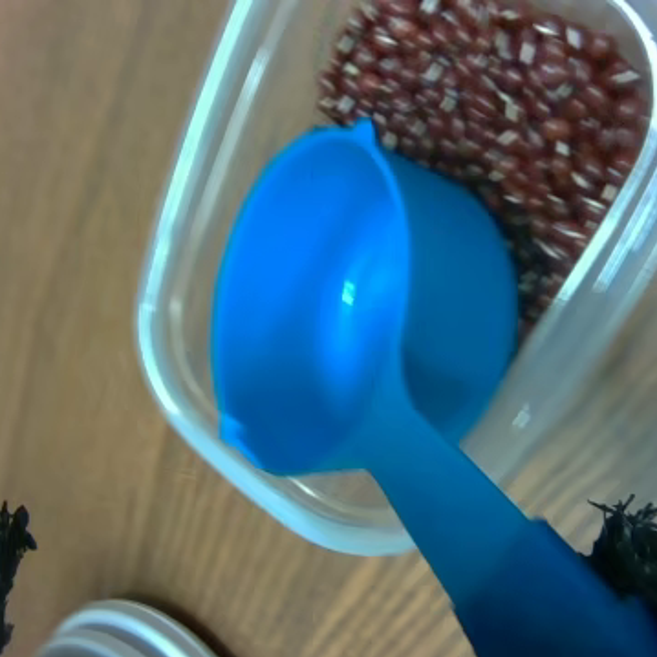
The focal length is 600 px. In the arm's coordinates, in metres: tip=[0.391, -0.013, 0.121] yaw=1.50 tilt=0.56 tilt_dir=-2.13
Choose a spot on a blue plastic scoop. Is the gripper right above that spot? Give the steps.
Blue plastic scoop: at (363, 323)
Spot straight below the gripper: (491, 371)
Offset right in the picture ≈ -0.033 m
Offset up in the picture ≈ 0.020 m
Picture right, in the arm's axes = (cos(yaw), sin(yaw)) = (cos(1.50), sin(1.50)) = (0.071, 0.997)
Picture up, in the arm's axes = (-sin(yaw), cos(yaw)) = (-0.997, 0.071)
Move = offset right × picture right + offset up × picture up = -0.033 × (0.071, 0.997) + 0.020 × (-0.997, 0.071) = (-0.022, -0.031) m
New position = tip + move = (0.391, -0.013) + (-0.022, -0.031) = (0.369, -0.044) m
Length of the move = √((-0.022)² + (-0.031)²) = 0.038 m
Lined up (within 0.02 m)? 0.038 ≥ 0.02, so no
